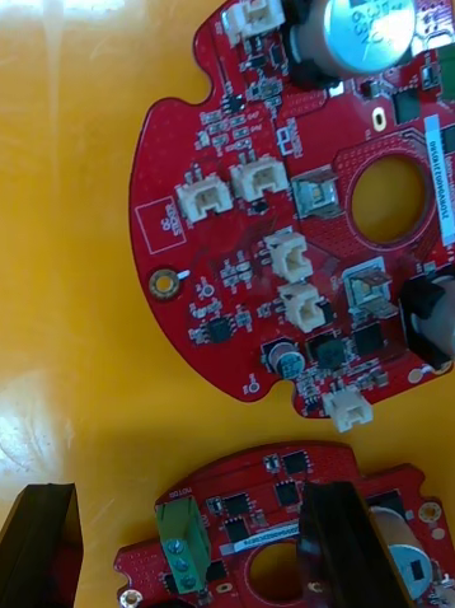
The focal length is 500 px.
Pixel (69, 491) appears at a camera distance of 0.096 metres.
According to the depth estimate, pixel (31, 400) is 0.121 metres from the camera.
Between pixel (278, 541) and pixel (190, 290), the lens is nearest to pixel (190, 290).
